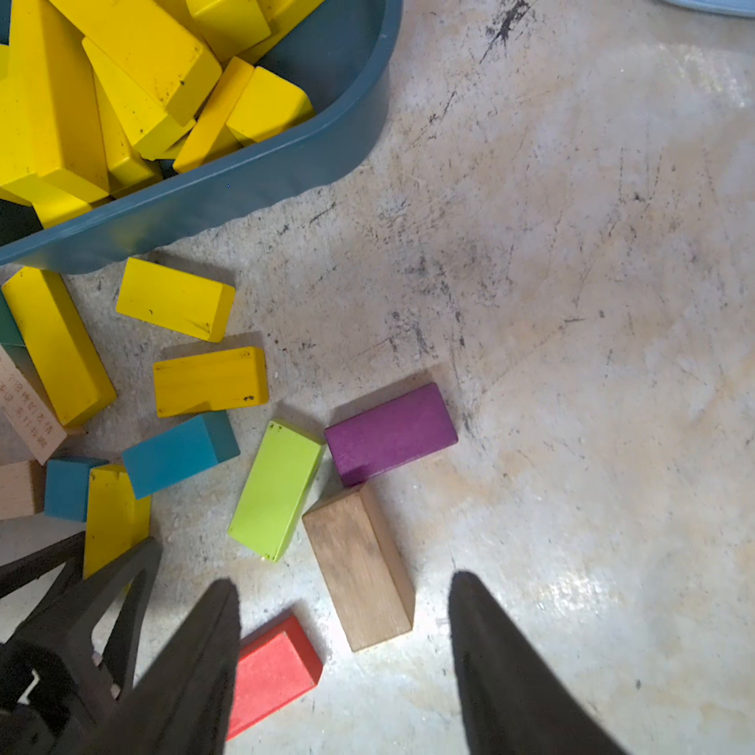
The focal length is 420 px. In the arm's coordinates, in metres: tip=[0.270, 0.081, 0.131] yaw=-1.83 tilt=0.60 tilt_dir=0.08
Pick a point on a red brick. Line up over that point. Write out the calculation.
Red brick: pixel (274, 672)
Going straight down, the gripper lands at: (394, 504)
Error right in the picture ≈ -0.058 m
Error up in the picture ≈ -0.077 m
Picture right, in the arm's axes = (cos(yaw), sin(yaw)) = (cos(-1.83), sin(-1.83)) = (-0.256, -0.967)
Picture up, in the arm's axes = (-sin(yaw), cos(yaw)) = (0.967, -0.256)
Move = error right · picture right + error up · picture up = -0.058 · (-0.256, -0.967) + (-0.077) · (0.967, -0.256) = (-0.060, 0.076) m
Target = tip + move = (0.270, 0.081) + (-0.060, 0.076) = (0.210, 0.157) m
Length of the move = √((-0.060)² + 0.076²) = 0.097 m
Already lined up (within 0.02 m)? 0.097 ≥ 0.02, so no
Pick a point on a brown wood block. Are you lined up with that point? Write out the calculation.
Brown wood block: pixel (359, 561)
Going straight down, the gripper lands at: (394, 504)
Error right in the picture ≈ -0.013 m
Error up in the picture ≈ -0.018 m
Picture right, in the arm's axes = (cos(yaw), sin(yaw)) = (cos(-1.83), sin(-1.83)) = (-0.256, -0.967)
Picture up, in the arm's axes = (-sin(yaw), cos(yaw)) = (0.967, -0.256)
Move = error right · picture right + error up · picture up = -0.013 · (-0.256, -0.967) + (-0.018) · (0.967, -0.256) = (-0.014, 0.017) m
Target = tip + move = (0.270, 0.081) + (-0.014, 0.017) = (0.256, 0.098) m
Length of the move = √((-0.014)² + 0.017²) = 0.022 m
Lined up (within 0.02 m)? 0.022 ≥ 0.02, so no
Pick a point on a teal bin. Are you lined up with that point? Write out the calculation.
Teal bin: pixel (188, 209)
Going straight down, the gripper lands at: (394, 504)
Error right in the picture ≈ -0.091 m
Error up in the picture ≈ 0.130 m
Picture right, in the arm's axes = (cos(yaw), sin(yaw)) = (cos(-1.83), sin(-1.83)) = (-0.256, -0.967)
Picture up, in the arm's axes = (-sin(yaw), cos(yaw)) = (0.967, -0.256)
Move = error right · picture right + error up · picture up = -0.091 · (-0.256, -0.967) + 0.130 · (0.967, -0.256) = (0.149, 0.055) m
Target = tip + move = (0.270, 0.081) + (0.149, 0.055) = (0.419, 0.136) m
Length of the move = √(0.149² + 0.055²) = 0.159 m
Lined up (within 0.02 m)? 0.159 ≥ 0.02, so no
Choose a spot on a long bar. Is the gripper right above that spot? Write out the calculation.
Long bar: pixel (58, 345)
Going straight down, the gripper lands at: (394, 504)
Error right in the picture ≈ -0.189 m
Error up in the picture ≈ 0.076 m
Picture right, in the arm's axes = (cos(yaw), sin(yaw)) = (cos(-1.83), sin(-1.83)) = (-0.256, -0.967)
Picture up, in the arm's axes = (-sin(yaw), cos(yaw)) = (0.967, -0.256)
Move = error right · picture right + error up · picture up = -0.189 · (-0.256, -0.967) + 0.076 · (0.967, -0.256) = (0.122, 0.163) m
Target = tip + move = (0.270, 0.081) + (0.122, 0.163) = (0.392, 0.244) m
Length of the move = √(0.122² + 0.163²) = 0.204 m
Lined up (within 0.02 m)? 0.204 ≥ 0.02, so no
